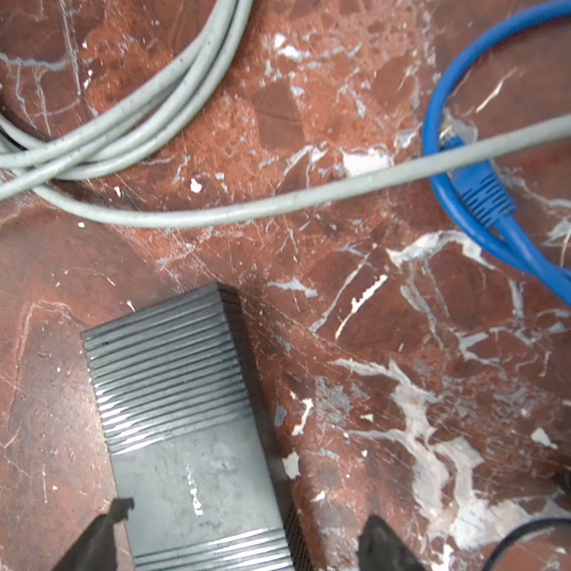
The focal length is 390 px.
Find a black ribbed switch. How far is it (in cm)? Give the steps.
Pixel: (190, 440)
Opposite edges: (134, 504), (273, 466)
Size in the image = sqrt((273 - 134)^2 + (504 - 466)^2) = 144 px
Physical size ≈ 5.9 cm
Distance = focal length * physical size / size in the image = 390 * 5.9 / 144 = 16.0 cm
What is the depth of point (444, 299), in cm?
15.8
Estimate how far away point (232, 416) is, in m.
0.151
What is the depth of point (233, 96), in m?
0.187
